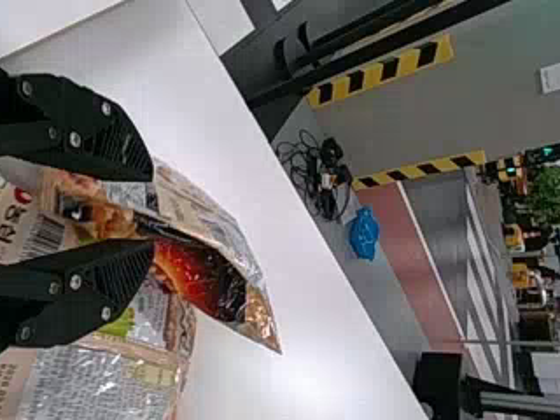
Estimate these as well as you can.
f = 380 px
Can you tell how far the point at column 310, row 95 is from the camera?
about 224.0 cm
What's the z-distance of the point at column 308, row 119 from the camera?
about 222.1 cm
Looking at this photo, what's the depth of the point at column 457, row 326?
about 403.6 cm
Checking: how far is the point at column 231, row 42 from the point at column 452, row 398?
about 264.3 cm
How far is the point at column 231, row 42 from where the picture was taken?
about 172.6 cm
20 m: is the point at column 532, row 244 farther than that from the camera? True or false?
false
